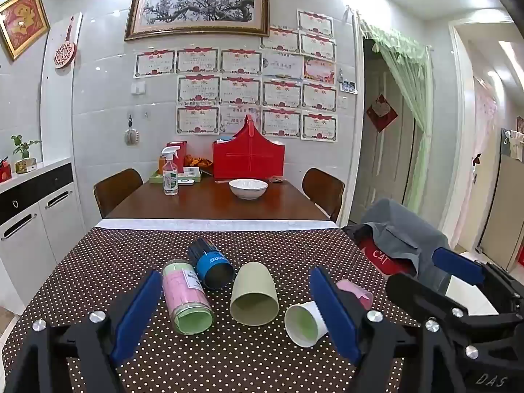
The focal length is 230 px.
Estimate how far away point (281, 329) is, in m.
0.332
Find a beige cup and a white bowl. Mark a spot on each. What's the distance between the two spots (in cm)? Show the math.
Beige cup: pixel (253, 300), depth ≈ 37.2 cm
White bowl: pixel (251, 191), depth ≈ 90.2 cm
Difference in the image plane ≈ 23.8 cm
Depth difference = 90.2 - 37.2 = 53.0 cm
Distance = sqrt(difference in the image plane^2 + depth difference^2) = sqrt(23.8^2 + 53.0^2) = 58.1 cm
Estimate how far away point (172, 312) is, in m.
0.303
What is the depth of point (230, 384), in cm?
23.6
